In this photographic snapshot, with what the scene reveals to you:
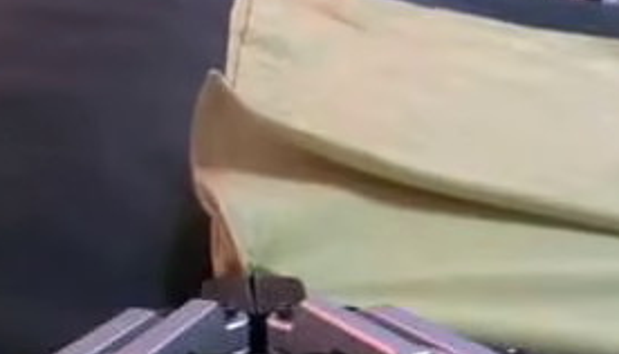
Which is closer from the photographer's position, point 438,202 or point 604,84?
point 438,202

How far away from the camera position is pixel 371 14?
0.476m

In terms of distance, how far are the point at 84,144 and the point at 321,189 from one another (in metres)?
0.097

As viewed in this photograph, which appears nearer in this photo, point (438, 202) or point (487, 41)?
point (438, 202)

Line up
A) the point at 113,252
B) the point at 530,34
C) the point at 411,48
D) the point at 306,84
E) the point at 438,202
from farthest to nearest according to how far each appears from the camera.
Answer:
1. the point at 530,34
2. the point at 411,48
3. the point at 306,84
4. the point at 438,202
5. the point at 113,252

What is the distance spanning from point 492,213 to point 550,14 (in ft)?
1.021

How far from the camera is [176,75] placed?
35.9 cm

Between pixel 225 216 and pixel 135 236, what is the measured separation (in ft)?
0.107

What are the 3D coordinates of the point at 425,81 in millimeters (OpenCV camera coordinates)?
(62, -53, 411)

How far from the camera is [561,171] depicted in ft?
1.165

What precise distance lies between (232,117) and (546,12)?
13.58 inches

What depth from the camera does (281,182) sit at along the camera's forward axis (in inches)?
11.64

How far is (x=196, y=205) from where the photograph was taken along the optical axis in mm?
275

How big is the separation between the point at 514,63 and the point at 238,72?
184mm

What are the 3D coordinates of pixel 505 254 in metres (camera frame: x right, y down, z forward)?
(0.074, 0.029, 0.297)

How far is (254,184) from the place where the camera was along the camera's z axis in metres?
0.290

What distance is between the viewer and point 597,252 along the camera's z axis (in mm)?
308

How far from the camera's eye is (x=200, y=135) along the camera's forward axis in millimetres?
308

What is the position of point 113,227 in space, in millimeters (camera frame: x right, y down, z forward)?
(-69, 17, 253)

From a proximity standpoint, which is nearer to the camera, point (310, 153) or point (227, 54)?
point (310, 153)

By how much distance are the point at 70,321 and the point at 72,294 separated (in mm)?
11

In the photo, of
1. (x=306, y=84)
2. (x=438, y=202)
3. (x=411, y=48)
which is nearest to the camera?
(x=438, y=202)

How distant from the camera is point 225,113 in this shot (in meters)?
0.318
